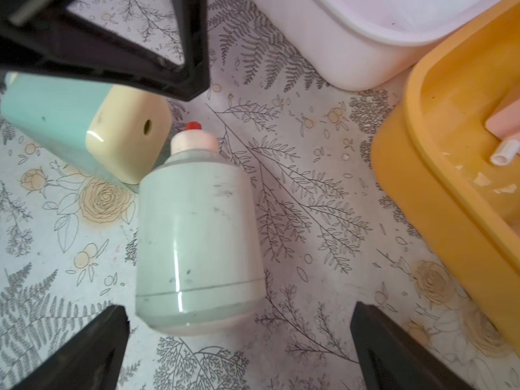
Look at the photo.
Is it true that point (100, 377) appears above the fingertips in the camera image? No.
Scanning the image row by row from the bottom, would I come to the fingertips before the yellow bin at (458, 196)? Yes.
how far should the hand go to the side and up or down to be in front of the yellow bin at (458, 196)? Adjust 0.111 meters to the right and 0.028 meters up.
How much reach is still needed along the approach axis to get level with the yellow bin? 0.045 meters ahead.
